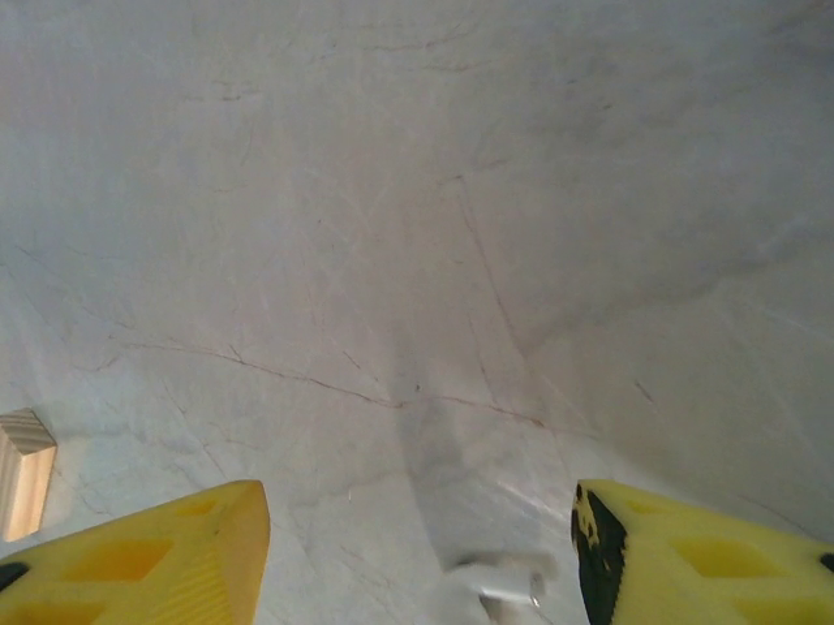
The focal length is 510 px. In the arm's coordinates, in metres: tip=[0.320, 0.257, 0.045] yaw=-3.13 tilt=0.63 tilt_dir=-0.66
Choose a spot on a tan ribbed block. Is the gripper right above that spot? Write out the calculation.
Tan ribbed block: pixel (28, 445)
Spot straight below the gripper: (487, 451)
Offset right in the image: about -0.219 m
Offset up in the image: about -0.032 m
Image right, in the arm's axes = (cos(yaw), sin(yaw)) = (cos(-3.13), sin(-3.13)) = (-1.000, -0.012)
Image up, in the arm's axes = (-sin(yaw), cos(yaw)) = (0.012, -1.000)
Move = offset right * image right + offset up * image up = -0.219 * (-1.000, -0.012) + (-0.032) * (0.012, -1.000) = (0.219, 0.035) m
Goal = tip + move = (0.320, 0.257) + (0.219, 0.035) = (0.539, 0.292) m
Distance to move = sqrt(0.219^2 + 0.035^2) = 0.222 m
Lined up (within 0.02 m)? 0.222 >= 0.02, so no
